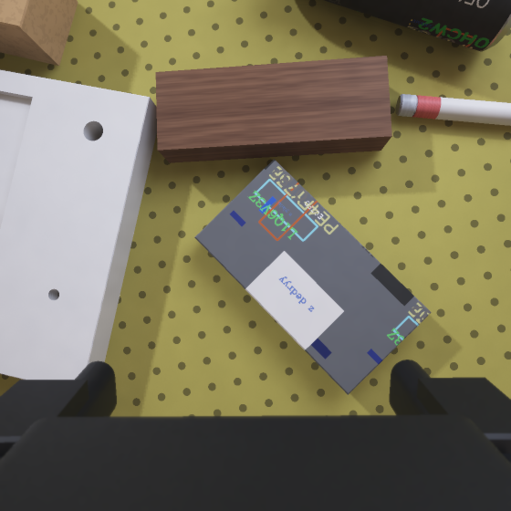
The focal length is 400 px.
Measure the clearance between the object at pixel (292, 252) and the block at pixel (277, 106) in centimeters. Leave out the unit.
0.7
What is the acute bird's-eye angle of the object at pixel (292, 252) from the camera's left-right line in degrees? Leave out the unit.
45
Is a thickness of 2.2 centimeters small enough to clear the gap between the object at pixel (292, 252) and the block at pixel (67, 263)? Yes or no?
yes
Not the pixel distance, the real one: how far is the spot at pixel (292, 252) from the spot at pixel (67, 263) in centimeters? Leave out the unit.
12.8
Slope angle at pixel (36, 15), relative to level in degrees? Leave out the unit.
90
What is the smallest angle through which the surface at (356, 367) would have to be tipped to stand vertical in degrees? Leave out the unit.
90
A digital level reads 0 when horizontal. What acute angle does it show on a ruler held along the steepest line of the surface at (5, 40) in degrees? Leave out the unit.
90
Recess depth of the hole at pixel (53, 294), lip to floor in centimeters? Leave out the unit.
1.0
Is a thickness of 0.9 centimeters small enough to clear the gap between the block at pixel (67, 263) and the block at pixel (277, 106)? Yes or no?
no
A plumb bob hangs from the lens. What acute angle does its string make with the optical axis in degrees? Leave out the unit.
5
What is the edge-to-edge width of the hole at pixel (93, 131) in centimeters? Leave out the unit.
1.2
